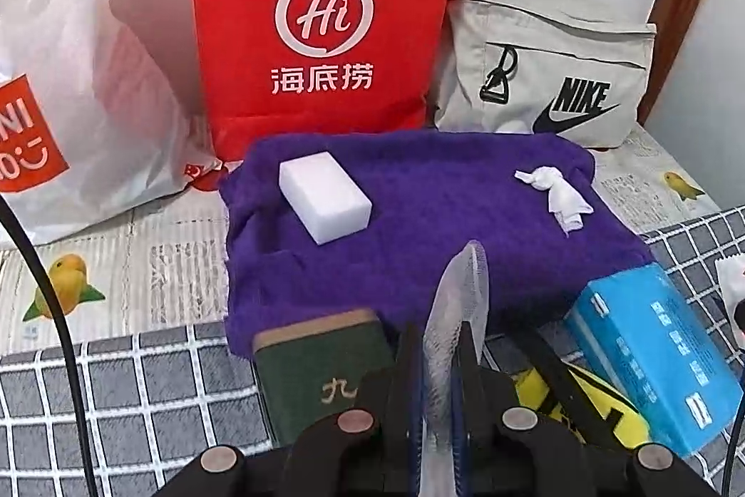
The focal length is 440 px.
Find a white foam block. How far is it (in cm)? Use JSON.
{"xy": [318, 189], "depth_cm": 35.7}
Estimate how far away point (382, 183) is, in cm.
42.7
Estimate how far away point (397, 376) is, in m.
0.087
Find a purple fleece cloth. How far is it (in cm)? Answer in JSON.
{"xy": [437, 189], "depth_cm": 43.7}
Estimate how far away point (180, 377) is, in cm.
24.7
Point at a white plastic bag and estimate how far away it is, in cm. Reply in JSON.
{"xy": [65, 108], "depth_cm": 21.5}
